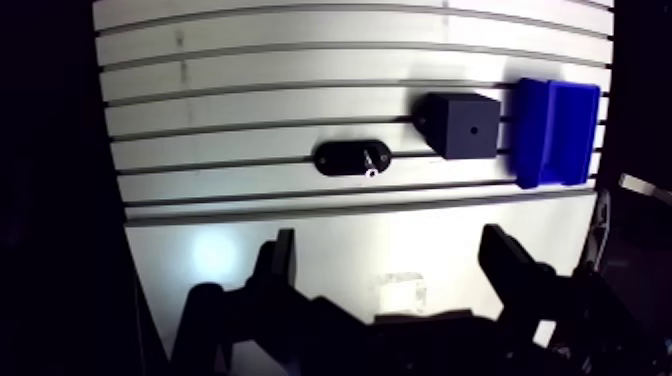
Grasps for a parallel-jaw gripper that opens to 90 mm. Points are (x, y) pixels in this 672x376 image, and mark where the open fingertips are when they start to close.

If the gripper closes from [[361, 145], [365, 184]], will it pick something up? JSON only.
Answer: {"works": true}

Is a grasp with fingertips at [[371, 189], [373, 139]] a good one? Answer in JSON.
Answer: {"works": true}

